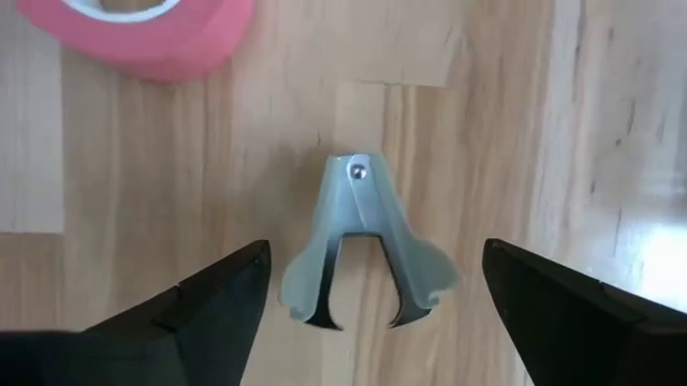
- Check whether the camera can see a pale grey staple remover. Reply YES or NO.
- YES
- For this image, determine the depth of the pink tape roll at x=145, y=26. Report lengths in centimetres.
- 9.1 cm
